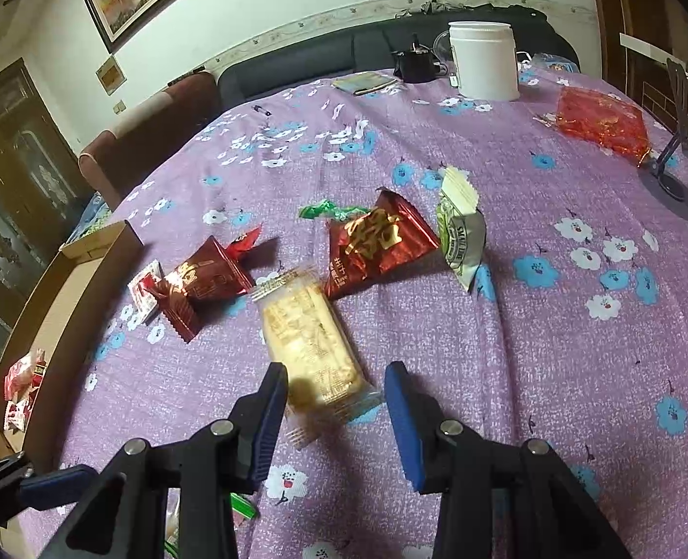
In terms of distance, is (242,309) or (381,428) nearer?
(381,428)

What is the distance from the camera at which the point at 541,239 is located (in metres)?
0.151

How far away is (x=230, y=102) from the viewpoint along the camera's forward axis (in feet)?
4.499

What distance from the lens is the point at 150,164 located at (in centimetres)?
118.9

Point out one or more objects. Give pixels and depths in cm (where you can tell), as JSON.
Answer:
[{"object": "white-and-green packet", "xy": [459, 235], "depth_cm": 12.6}, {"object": "cardboard box", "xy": [42, 308]}, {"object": "biscuit pack", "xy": [313, 342], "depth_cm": 13.8}, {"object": "green candy", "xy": [327, 211], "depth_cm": 21.7}]

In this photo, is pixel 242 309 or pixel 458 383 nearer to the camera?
pixel 458 383

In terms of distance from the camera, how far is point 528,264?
0.143 m

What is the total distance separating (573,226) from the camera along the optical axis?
5.91 inches

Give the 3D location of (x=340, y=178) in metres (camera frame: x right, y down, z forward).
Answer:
(-0.002, -0.085, 0.242)

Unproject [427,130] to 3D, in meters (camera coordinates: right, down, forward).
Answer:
(0.083, -0.148, 0.265)

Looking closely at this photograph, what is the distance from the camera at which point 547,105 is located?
0.842 ft

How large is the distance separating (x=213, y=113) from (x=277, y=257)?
70.14 inches

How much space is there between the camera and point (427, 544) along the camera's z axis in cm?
7.6

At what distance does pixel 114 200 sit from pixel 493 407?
1.573m

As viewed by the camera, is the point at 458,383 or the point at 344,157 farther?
the point at 344,157

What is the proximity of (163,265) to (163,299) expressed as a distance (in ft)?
0.318

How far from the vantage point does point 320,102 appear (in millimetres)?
431

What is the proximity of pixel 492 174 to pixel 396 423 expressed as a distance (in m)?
0.194
